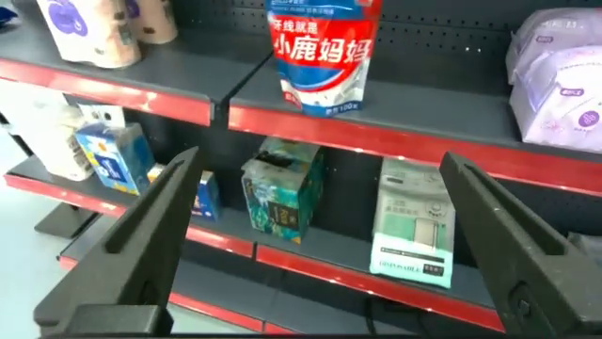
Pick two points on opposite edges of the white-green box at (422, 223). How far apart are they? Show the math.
Real span ≈ 17.6 cm
Edge pixels: (374, 217), (454, 227)
Apparent span = √((454 − 374)² + (227 − 217)²) = 81 px
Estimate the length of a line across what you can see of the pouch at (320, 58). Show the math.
Real span ≈ 12.8 cm
Edge pixels: (277, 58), (370, 58)
Apparent span = 370 − 277 = 93 px
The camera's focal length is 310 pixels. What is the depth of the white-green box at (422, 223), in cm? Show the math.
Distance from the camera = focal length × real span / apparent span = 310 × 17.6 / 81 = 67.4 cm
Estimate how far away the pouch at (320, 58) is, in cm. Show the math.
Distance from the camera = focal length × real span / apparent span = 310 × 12.8 / 93 = 42.7 cm
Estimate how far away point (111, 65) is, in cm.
54.4
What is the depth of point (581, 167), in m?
0.378
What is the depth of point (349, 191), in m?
0.862
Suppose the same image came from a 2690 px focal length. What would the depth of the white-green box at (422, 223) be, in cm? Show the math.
Distance from the camera = focal length × real span / apparent span = 2690 × 17.6 / 81 = 584.5 cm
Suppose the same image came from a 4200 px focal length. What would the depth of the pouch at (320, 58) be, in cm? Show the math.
Distance from the camera = focal length × real span / apparent span = 4200 × 12.8 / 93 = 578.1 cm
